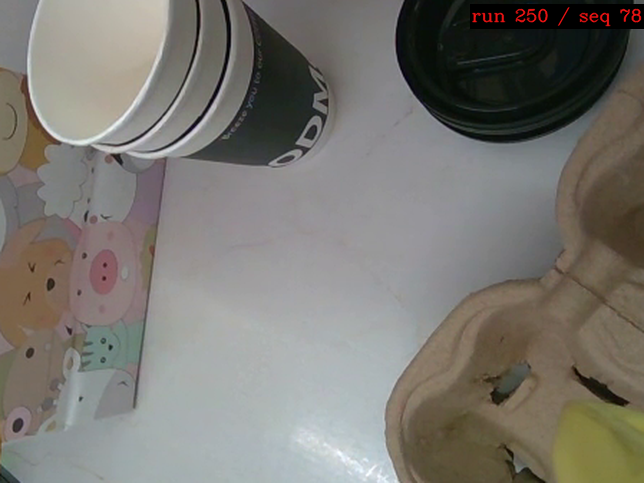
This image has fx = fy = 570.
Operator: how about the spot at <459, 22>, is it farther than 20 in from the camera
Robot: no
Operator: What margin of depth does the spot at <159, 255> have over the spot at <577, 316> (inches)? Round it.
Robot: 7
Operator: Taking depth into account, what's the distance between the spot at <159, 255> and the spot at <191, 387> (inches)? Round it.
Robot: 4
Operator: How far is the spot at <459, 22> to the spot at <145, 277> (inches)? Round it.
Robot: 10
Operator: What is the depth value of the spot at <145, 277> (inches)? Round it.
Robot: 15
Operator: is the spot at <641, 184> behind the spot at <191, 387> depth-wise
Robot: no
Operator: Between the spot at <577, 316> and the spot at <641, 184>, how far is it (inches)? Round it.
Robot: 2
